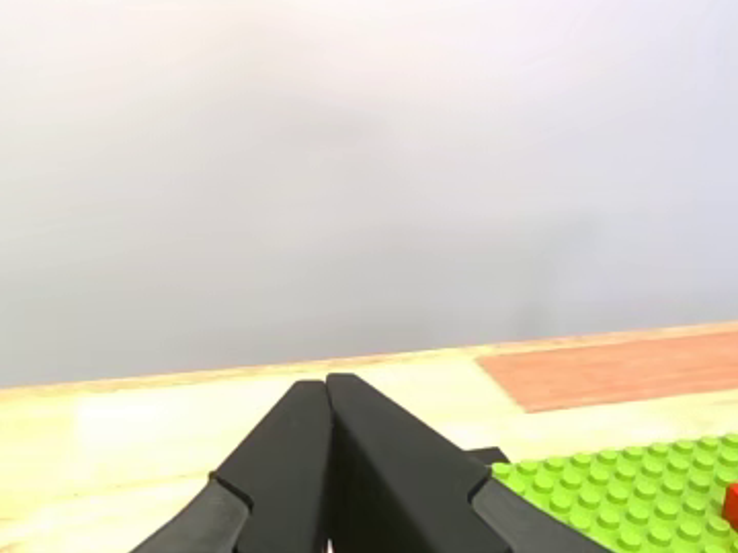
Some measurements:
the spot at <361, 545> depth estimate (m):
0.08
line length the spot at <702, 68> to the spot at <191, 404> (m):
0.56
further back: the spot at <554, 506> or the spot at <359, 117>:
spot at <359, 117>
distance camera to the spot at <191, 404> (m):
0.49
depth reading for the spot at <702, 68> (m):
0.77
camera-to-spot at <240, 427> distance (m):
0.47
